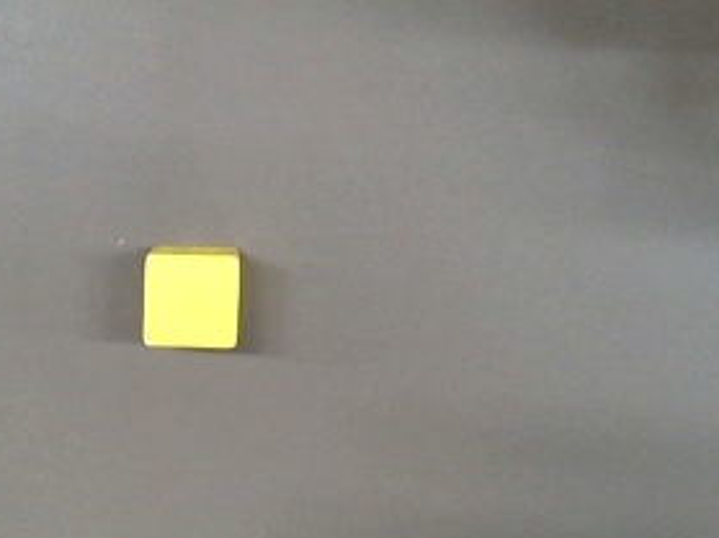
From the image, the width of the yellow block at (194, 284) is estimated at forty-nine millimetres.
The distance from the camera to the yellow block at (194, 284) is five hundred twenty-seven millimetres.
